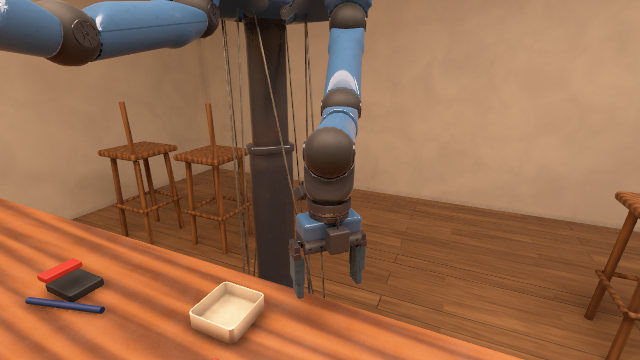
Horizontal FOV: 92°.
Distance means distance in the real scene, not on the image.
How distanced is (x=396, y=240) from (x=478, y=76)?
1753 mm

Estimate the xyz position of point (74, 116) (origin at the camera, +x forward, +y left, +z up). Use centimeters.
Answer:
(290.0, 230.7, 59.7)

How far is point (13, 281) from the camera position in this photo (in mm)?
614

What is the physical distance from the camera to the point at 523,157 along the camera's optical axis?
297.5 cm

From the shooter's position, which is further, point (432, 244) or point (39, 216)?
point (432, 244)

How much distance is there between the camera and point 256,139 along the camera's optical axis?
1.11 metres

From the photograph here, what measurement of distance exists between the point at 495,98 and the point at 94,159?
3.98 m

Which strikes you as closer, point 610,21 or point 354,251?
point 354,251

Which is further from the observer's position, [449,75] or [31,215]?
[449,75]

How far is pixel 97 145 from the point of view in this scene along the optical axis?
312.0cm

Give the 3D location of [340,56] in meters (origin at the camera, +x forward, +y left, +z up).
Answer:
(0.791, -0.053, 0.317)

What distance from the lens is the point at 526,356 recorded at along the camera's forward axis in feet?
5.06

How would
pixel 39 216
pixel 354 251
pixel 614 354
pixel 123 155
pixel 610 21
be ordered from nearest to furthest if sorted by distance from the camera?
pixel 354 251 → pixel 39 216 → pixel 614 354 → pixel 123 155 → pixel 610 21

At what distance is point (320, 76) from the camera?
3.58 metres

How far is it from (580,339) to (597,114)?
2006 millimetres

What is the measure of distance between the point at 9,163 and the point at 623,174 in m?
5.20

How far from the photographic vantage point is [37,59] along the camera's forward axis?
8.515 feet

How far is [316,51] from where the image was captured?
11.510ft

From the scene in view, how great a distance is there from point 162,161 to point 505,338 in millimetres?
3829

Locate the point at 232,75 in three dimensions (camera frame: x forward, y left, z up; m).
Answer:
(4.068, 1.153, 1.378)

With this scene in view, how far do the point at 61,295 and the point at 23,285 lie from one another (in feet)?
0.39

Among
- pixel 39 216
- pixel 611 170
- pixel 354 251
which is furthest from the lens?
pixel 611 170

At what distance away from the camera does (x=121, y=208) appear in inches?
99.81
